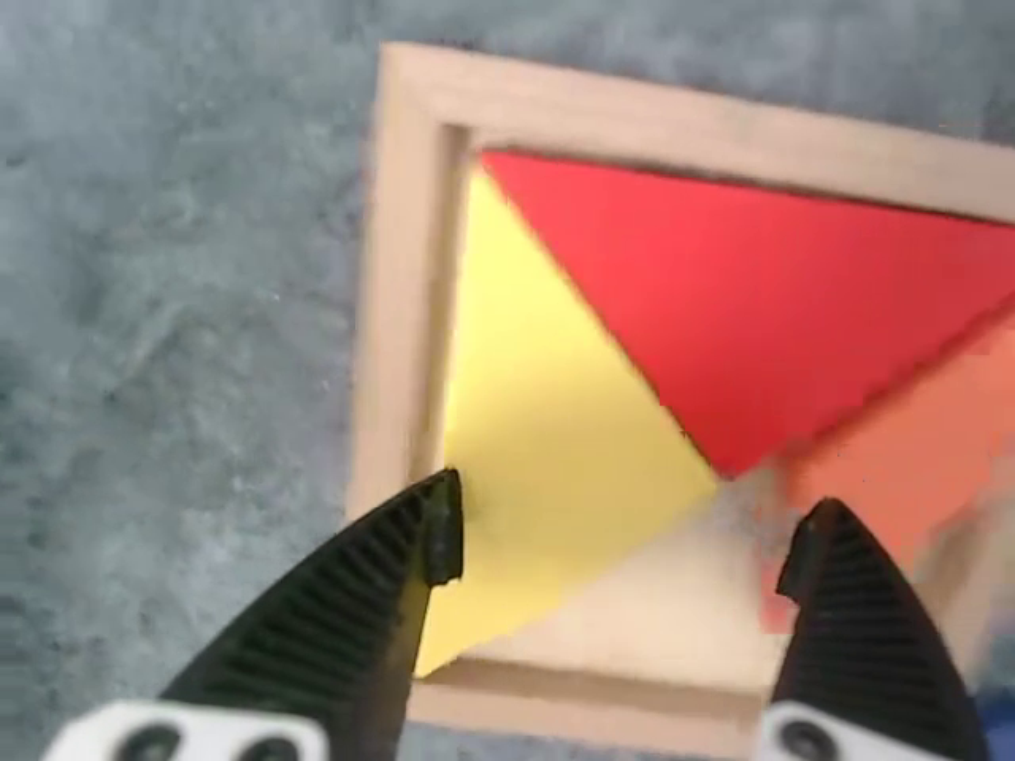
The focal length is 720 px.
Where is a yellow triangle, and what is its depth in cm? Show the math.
Position in the image: (576, 463)
Opposite edges: (444, 421), (692, 447)
Size in the image = √((692 - 444)² + (447 - 421)²) = 249 px
Physical size ≈ 4.5 cm
Depth = focal length × physical size / size in the image = 720 × 4.5 / 249 = 13.0 cm
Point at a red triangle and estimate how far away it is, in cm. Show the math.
Position in the image: (766, 309)
Opposite edges: (714, 466), (754, 187)
Size in the image = √((754 - 714)² + (466 - 187)²) = 282 px
Physical size ≈ 4.9 cm
Depth = focal length × physical size / size in the image = 720 × 4.9 / 282 = 12.5 cm
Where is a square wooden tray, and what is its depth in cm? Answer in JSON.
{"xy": [449, 103], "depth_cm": 11.0}
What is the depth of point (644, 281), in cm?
12.1
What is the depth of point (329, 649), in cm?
8.7
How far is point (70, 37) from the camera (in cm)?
11.1
